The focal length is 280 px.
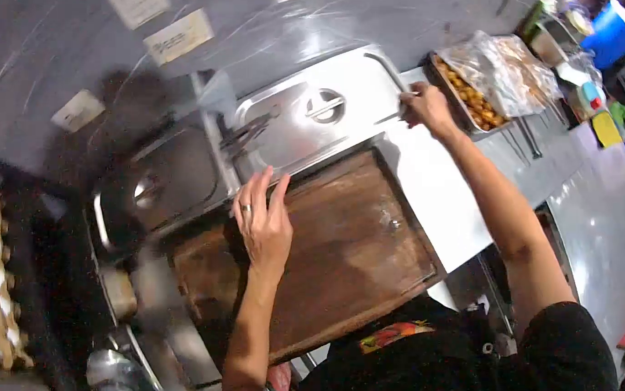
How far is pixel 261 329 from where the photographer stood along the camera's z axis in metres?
0.379

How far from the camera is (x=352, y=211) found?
1.794 feet

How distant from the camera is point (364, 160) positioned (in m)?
0.566

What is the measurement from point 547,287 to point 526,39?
30.86 inches

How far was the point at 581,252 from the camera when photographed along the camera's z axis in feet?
1.665

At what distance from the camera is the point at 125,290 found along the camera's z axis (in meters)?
0.503

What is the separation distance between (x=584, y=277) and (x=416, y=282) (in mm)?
589

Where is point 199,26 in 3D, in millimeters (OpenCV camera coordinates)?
(-153, -218, 297)

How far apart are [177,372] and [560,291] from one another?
0.669 meters

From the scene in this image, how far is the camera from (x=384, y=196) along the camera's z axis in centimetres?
53.7

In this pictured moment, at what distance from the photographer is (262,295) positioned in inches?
15.09

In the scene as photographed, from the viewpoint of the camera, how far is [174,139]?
43.5 cm

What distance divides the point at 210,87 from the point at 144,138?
0.155 meters

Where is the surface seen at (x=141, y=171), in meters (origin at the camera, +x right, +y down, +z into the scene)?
(-0.310, -0.041, 0.439)

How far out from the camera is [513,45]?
23.82 inches

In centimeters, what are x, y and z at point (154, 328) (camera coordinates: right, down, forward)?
(-35.3, 29.2, 49.5)
